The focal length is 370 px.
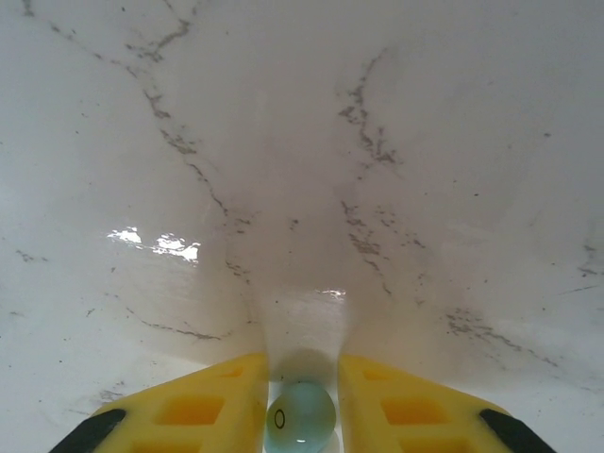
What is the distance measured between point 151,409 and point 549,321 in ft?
0.272

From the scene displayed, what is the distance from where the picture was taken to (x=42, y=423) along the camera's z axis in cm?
11.1

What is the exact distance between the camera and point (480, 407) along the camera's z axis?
6.4 centimetres

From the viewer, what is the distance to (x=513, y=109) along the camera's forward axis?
0.061 metres

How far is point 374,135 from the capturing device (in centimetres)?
6.5

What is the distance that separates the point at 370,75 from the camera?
0.060 m

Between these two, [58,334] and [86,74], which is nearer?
[86,74]

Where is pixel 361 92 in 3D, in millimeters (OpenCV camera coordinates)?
(10, -22, 62)

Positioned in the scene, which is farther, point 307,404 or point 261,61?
point 307,404

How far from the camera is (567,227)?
0.229ft

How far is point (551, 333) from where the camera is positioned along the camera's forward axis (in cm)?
8.2

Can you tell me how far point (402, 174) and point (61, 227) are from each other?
0.071 metres

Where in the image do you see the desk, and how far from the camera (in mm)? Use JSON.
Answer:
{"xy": [284, 142], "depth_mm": 66}

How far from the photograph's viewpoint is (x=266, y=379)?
90 millimetres

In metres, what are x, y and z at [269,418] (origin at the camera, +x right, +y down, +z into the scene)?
(-0.008, 0.045, 0.087)

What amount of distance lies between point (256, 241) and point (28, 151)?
0.047m

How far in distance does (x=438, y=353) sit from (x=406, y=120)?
0.055 m

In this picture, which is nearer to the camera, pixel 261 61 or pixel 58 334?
pixel 261 61

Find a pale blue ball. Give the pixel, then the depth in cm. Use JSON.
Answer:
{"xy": [300, 415], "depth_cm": 8.3}
